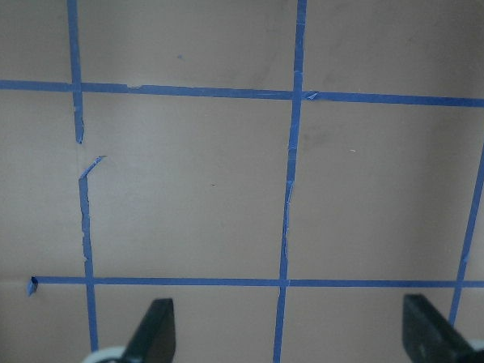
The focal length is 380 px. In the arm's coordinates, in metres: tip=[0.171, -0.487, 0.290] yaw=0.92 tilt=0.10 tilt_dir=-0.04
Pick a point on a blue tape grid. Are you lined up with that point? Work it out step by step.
Blue tape grid: at (77, 87)
Going straight down, the gripper lands at: (256, 173)
Offset right in the image ≈ -0.194 m
Offset up in the image ≈ 0.104 m
Image right, in the arm's axes = (cos(yaw), sin(yaw)) = (cos(0.92), sin(0.92)) = (0.606, 0.796)
Image up, in the arm's axes = (-sin(yaw), cos(yaw)) = (-0.796, 0.606)
Move = offset right × image right + offset up × image up = -0.194 × (0.606, 0.796) + 0.104 × (-0.796, 0.606) = (-0.200, -0.091) m
Goal = tip + move = (0.171, -0.487) + (-0.200, -0.091) = (-0.029, -0.578) m
Length of the move = √((-0.200)² + (-0.091)²) = 0.220 m
Lined up (within 0.02 m)? 0.220 ≥ 0.02, so no
